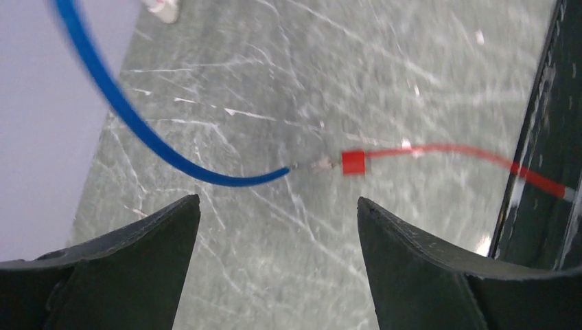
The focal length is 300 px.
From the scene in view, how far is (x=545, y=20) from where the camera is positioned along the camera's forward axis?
0.380m

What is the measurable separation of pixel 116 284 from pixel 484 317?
8.6 centimetres

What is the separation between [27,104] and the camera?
482 millimetres

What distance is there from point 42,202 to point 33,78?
0.223 metres

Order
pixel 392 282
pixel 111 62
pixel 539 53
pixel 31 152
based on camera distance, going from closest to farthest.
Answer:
pixel 392 282 → pixel 539 53 → pixel 31 152 → pixel 111 62

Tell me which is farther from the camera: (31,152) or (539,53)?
(31,152)

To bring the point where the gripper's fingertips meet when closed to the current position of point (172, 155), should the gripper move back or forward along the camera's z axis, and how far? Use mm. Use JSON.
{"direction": "forward", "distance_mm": 101}

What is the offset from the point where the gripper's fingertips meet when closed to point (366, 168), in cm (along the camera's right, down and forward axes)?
(11.7, -1.6, 27.9)

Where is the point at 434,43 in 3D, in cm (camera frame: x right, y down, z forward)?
(20.6, -17.6, 42.0)

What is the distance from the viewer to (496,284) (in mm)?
49

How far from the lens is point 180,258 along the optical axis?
12.4 centimetres

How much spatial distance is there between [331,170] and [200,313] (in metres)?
0.315

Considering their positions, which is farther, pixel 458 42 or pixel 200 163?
pixel 200 163

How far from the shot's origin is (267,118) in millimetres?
488

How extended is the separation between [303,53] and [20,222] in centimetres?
57.2

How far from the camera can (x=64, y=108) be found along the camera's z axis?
53.4cm

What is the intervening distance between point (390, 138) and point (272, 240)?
233 millimetres

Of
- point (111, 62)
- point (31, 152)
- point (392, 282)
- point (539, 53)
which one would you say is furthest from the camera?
point (111, 62)

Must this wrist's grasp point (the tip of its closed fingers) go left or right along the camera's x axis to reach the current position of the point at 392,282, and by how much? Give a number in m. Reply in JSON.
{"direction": "right", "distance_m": 0.040}

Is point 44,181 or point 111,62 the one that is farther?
point 111,62

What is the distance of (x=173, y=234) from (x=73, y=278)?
5.4 cm

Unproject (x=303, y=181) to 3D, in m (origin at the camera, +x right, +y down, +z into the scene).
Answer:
(0.020, 0.023, 0.455)

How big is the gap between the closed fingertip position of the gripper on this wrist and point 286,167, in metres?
0.317

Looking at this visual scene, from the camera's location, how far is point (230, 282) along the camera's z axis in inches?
18.59

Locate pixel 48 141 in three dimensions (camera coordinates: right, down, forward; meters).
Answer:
(-0.432, -0.046, 0.524)

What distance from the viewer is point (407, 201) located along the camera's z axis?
0.405 meters

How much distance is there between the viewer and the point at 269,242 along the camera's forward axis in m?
0.460
